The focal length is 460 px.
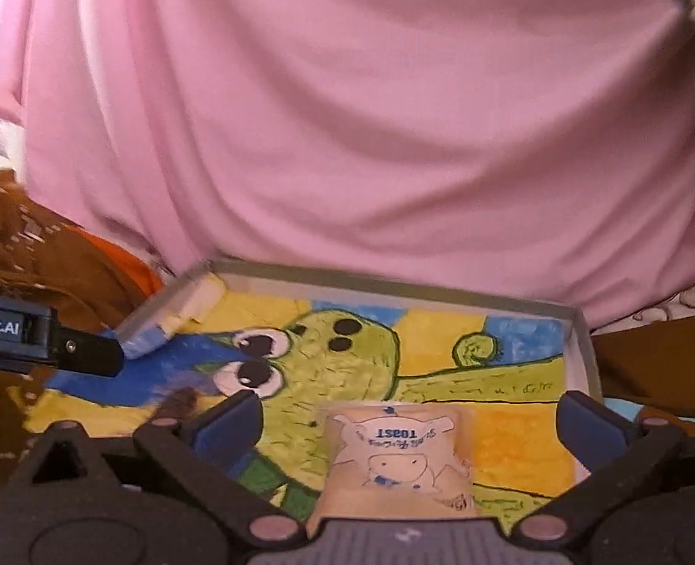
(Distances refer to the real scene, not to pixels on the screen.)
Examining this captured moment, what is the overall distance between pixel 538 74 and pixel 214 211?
32.5cm

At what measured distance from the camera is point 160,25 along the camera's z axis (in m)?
0.401

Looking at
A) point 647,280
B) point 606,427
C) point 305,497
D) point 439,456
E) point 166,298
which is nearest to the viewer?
point 606,427

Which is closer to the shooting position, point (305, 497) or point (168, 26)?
point (305, 497)

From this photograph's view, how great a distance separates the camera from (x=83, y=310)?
0.326 meters

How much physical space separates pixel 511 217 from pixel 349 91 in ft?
0.590

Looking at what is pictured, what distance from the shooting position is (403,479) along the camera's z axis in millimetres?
203

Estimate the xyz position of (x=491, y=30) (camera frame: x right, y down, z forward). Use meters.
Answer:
(0.126, -0.234, 0.362)

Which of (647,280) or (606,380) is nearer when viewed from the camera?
(606,380)

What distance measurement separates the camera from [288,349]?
36.9cm

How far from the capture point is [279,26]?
381 millimetres

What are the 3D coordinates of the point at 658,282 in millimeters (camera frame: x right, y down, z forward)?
(270, 0, 335)

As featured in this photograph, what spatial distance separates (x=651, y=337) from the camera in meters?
0.285

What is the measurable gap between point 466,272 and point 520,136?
0.412ft

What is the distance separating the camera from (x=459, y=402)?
0.302 m

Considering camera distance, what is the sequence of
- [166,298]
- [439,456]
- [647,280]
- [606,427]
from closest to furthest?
[606,427], [439,456], [647,280], [166,298]

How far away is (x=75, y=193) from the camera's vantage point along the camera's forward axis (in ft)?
1.503

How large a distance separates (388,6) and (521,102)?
0.507 ft

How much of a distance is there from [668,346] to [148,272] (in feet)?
1.445

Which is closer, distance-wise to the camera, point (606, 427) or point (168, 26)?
point (606, 427)

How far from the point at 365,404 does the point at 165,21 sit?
0.420 meters

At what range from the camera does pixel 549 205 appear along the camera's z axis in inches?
14.33

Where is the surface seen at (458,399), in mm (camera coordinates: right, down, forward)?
(75, 81, 303)
